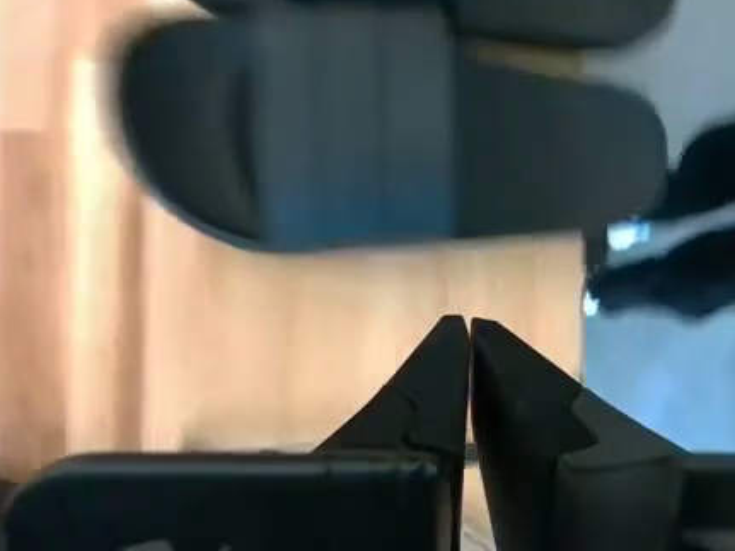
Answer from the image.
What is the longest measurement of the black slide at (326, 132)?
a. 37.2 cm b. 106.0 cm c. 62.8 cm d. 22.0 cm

d.

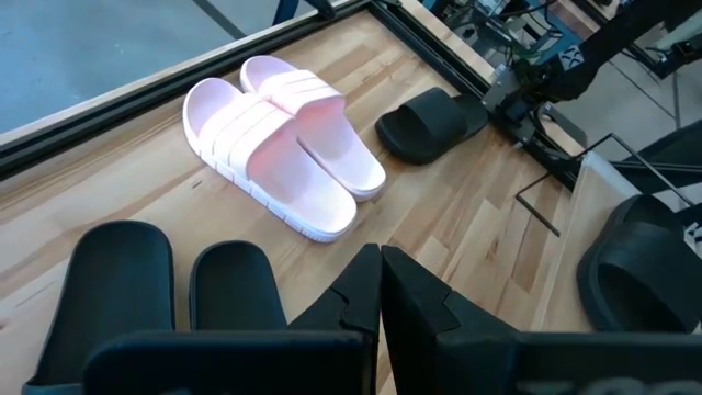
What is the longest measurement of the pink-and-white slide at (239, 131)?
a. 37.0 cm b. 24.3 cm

b.

